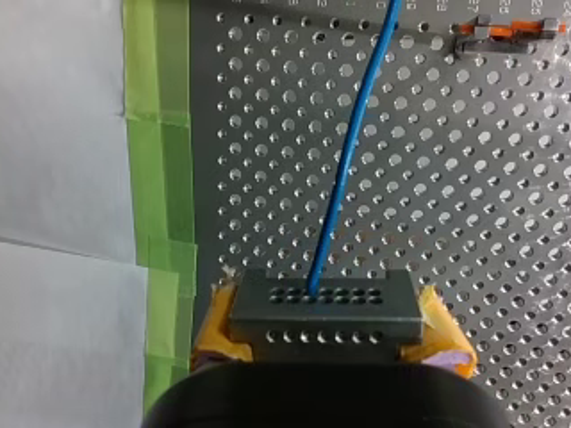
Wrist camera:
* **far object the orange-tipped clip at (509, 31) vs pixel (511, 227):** pixel (511, 227)
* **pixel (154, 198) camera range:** 43.3 centimetres
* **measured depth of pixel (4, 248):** 47.7 centimetres
